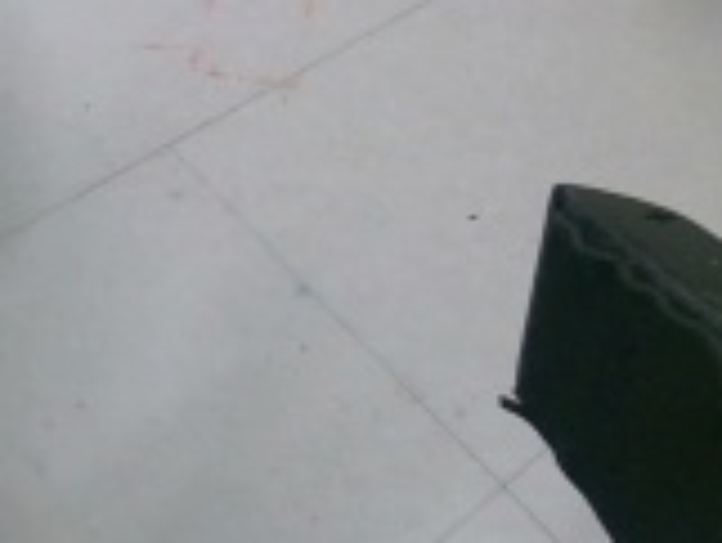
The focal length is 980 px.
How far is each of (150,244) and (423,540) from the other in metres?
0.074

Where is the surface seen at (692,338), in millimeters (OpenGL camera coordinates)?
(27, -6, -90)

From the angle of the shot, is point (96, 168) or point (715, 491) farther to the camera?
point (96, 168)

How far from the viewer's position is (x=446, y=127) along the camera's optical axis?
220 millimetres

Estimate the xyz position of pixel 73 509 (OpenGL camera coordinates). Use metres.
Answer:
(-0.047, -0.039, -0.153)

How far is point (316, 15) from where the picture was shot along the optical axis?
9.11 inches

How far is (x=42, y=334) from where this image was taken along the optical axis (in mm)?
169

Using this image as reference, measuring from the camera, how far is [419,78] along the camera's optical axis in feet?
0.745

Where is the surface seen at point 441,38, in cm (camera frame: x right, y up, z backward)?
(1.7, 5.3, -23.6)

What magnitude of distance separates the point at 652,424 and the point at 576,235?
0.022 m

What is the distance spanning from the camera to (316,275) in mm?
191

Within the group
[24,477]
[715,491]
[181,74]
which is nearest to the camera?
[715,491]

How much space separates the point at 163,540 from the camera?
0.504 feet

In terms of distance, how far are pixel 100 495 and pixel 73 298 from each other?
0.128ft

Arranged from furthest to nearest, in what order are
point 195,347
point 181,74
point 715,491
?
point 181,74 → point 195,347 → point 715,491

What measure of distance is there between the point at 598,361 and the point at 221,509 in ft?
0.259

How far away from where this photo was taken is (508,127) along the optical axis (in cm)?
22.4

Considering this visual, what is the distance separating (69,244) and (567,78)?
0.396ft

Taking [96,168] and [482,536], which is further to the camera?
[96,168]

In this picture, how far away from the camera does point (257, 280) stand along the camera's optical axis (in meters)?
0.187

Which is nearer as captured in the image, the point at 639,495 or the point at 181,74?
the point at 639,495

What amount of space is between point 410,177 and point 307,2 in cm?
5.4

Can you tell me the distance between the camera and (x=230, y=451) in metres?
0.166
